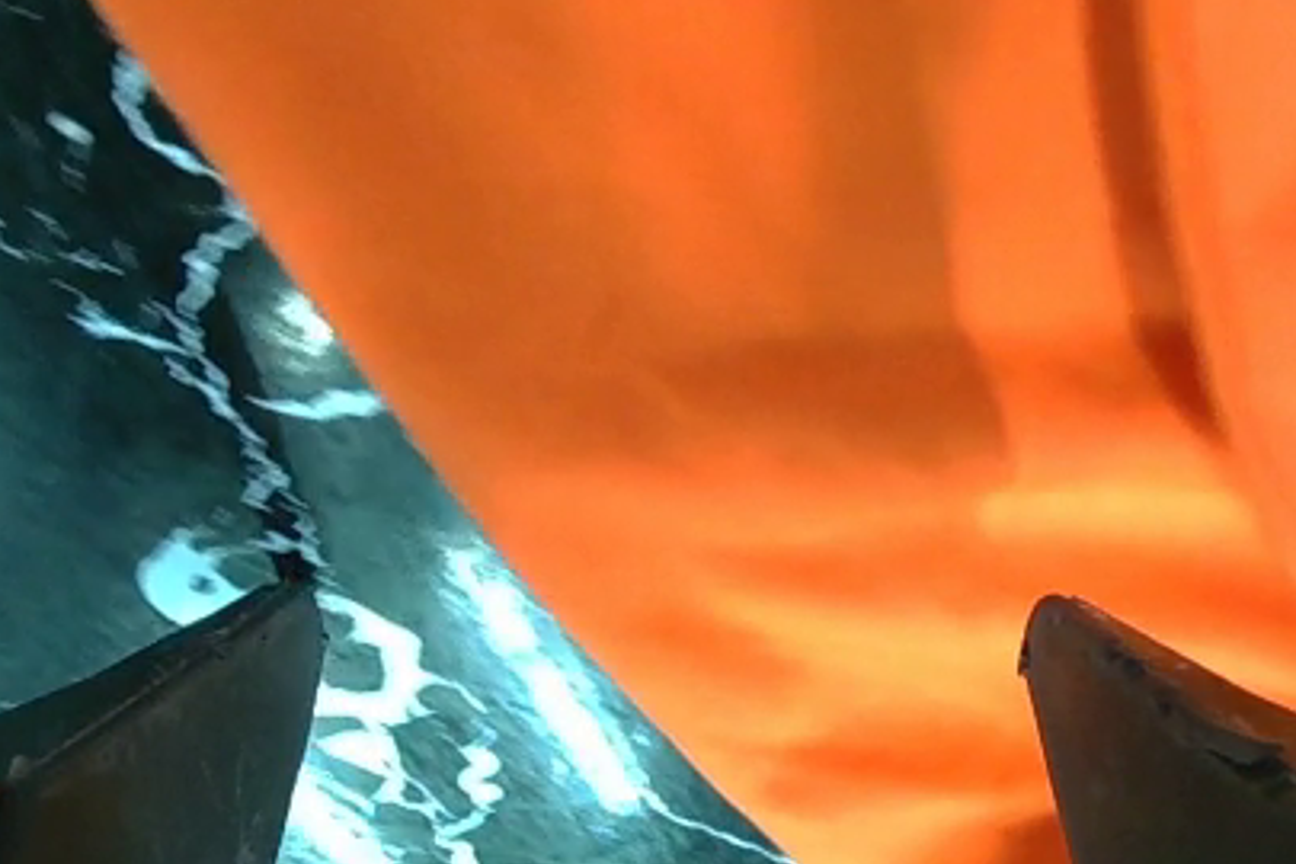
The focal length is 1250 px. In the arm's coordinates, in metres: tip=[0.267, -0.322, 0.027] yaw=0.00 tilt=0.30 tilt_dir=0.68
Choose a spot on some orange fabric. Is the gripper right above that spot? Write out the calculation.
Orange fabric: pixel (904, 155)
Where the gripper would land: (662, 569)
Offset right in the picture ≈ 0.026 m
Offset up in the picture ≈ 0.053 m
Picture right, in the arm's axes = (cos(yaw), sin(yaw)) = (cos(0.00), sin(0.00)) = (1.000, 0.000)
Picture up, in the arm's axes = (-sin(yaw), cos(yaw)) = (0.000, 1.000)
Move = offset right × picture right + offset up × picture up = 0.026 × (1.000, 0.000) + 0.053 × (0.000, 1.000) = (0.026, 0.053) m
Target = tip + move = (0.267, -0.322) + (0.026, 0.053) = (0.293, -0.269) m
Distance to move = √(0.026² + 0.053²) = 0.059 m
Lined up (within 0.02 m)? 0.059 ≥ 0.02, so no
